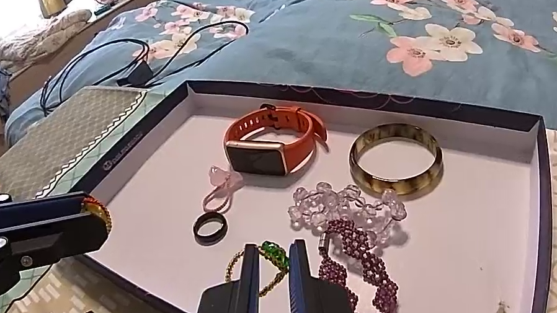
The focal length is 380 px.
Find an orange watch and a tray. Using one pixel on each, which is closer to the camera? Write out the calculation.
Orange watch: at (253, 156), depth ≈ 25.5 cm
Tray: at (470, 260), depth ≈ 17.6 cm
Compare the depths: 17.6 < 25.5
Answer: tray
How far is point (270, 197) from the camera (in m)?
0.248
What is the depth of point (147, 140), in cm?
31.4
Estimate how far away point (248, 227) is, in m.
0.233
